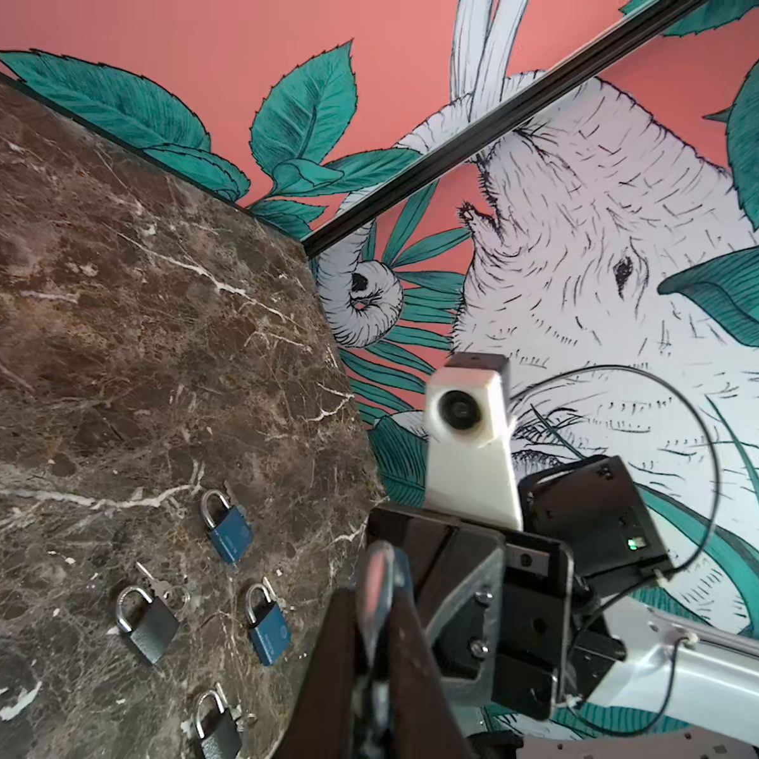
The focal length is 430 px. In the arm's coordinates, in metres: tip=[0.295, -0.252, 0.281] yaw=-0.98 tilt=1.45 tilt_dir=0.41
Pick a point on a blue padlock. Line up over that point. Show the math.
Blue padlock: pixel (268, 625)
Spot straight below the gripper: left of the image
Error right in the image: about 0.221 m
Error up in the image: about 0.124 m
Image right, in the arm's axes = (cos(yaw), sin(yaw)) = (cos(-0.98), sin(-0.98)) = (0.557, -0.830)
Image up, in the arm's axes = (-sin(yaw), cos(yaw)) = (0.830, 0.557)
Move = error right * image right + error up * image up = 0.221 * (0.557, -0.830) + 0.124 * (0.830, 0.557) = (0.226, -0.114) m
Target = tip + move = (0.295, -0.252) + (0.226, -0.114) = (0.521, -0.366) m
Length of the move = sqrt(0.226^2 + (-0.114)^2) = 0.253 m
Lined up before moving (within 0.02 m)? 0.253 >= 0.02, so no
